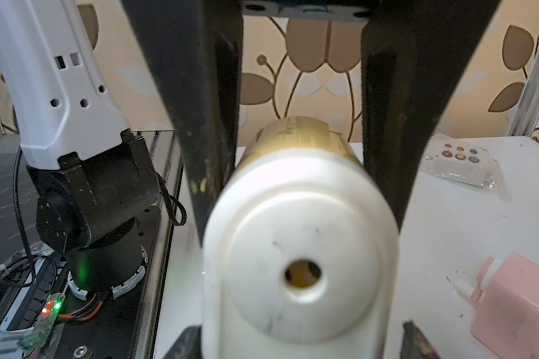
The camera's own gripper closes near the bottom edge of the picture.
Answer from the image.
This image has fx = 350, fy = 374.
wrist-cam fingertip alignment to the cream-and-yellow sharpener @ 300,239 ... 1 millimeter to the left, 40 millimeters up
the pink pencil sharpener @ 527,306 forward distance from tips along the approach axis ... 149 millimeters
the pink pencil sharpener @ 527,306 left/right of gripper ... Right
the cream-and-yellow sharpener @ 300,239 z distance from camera ... 73 millimeters
